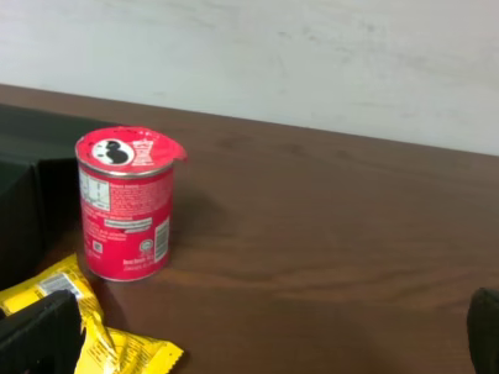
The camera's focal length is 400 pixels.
**Does the red can @ (127, 156) measure wider than 30 millimeters across? Answer yes or no.**
yes

**Check the length of the red can @ (127, 156). Measure in millimeters.**
about 117 millimeters

**How far away from the viewer does the yellow packet @ (127, 361) sit in millimeters?**
about 237 millimeters

